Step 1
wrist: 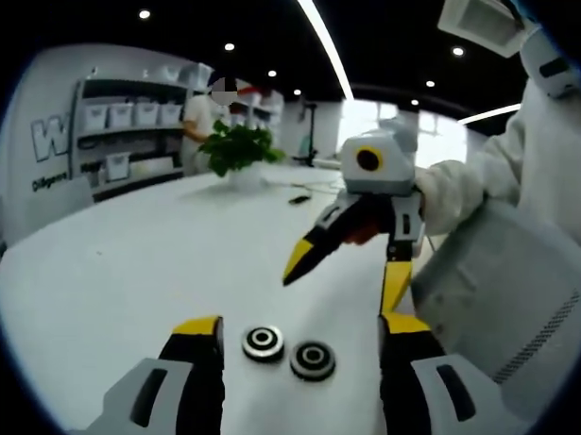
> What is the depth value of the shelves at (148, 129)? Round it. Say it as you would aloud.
One hundred fifty-eight centimetres
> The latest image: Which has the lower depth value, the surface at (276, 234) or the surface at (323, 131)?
The surface at (276, 234)
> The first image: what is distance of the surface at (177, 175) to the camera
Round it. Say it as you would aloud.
Two hundred thirty-eight centimetres
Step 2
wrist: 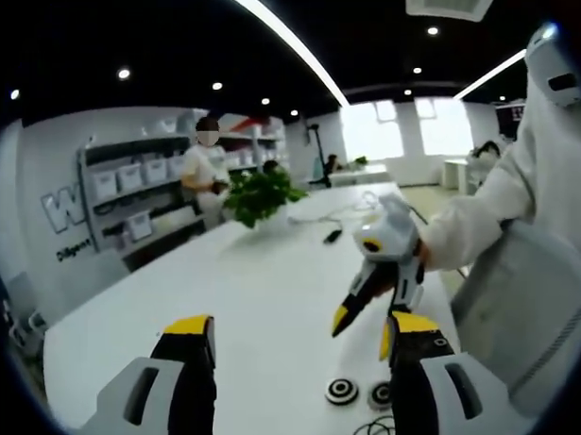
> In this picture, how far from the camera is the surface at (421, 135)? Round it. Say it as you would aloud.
Three hundred ninety-three centimetres
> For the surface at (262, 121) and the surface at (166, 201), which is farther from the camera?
The surface at (262, 121)
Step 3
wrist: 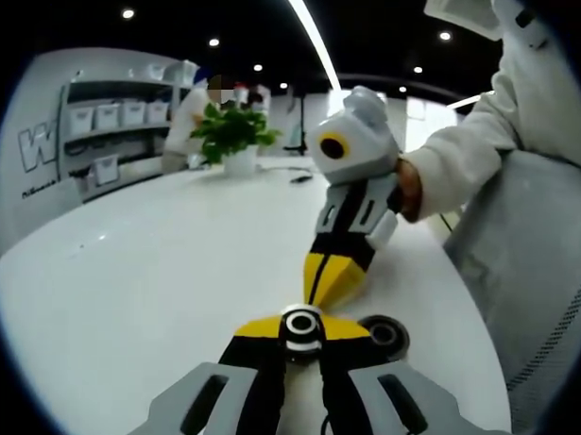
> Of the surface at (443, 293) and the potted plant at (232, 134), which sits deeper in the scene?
The potted plant at (232, 134)
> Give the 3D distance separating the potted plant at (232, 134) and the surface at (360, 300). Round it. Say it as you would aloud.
Sixty-nine centimetres
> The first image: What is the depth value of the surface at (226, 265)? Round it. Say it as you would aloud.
Thirty-two centimetres
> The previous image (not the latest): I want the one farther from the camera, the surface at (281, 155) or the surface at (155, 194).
The surface at (281, 155)
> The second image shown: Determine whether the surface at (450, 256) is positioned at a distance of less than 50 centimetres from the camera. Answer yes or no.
Yes
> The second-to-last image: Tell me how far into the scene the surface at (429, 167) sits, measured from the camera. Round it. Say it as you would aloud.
Four hundred six centimetres
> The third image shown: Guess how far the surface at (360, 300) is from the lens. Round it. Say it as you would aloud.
Sixteen centimetres
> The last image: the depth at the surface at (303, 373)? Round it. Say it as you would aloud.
Ten centimetres
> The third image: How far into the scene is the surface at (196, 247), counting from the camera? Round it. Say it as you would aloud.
Twenty-five centimetres
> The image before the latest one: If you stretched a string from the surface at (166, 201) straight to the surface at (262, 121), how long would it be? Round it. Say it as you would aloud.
Two hundred sixty-seven centimetres
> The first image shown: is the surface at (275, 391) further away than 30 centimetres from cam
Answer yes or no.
No
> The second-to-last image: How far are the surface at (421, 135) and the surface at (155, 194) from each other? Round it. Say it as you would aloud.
Five hundred fifty-nine centimetres
